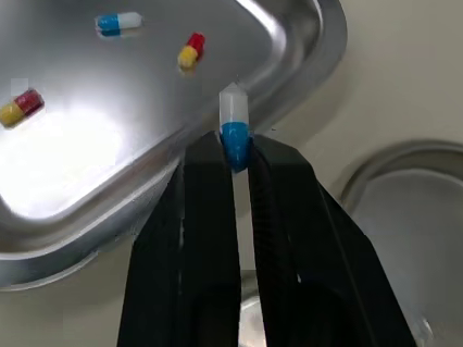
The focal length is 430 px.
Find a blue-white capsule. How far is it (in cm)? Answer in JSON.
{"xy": [109, 25], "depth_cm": 22.3}
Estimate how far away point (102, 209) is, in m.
0.175
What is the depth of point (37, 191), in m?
0.185
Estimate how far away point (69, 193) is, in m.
0.186
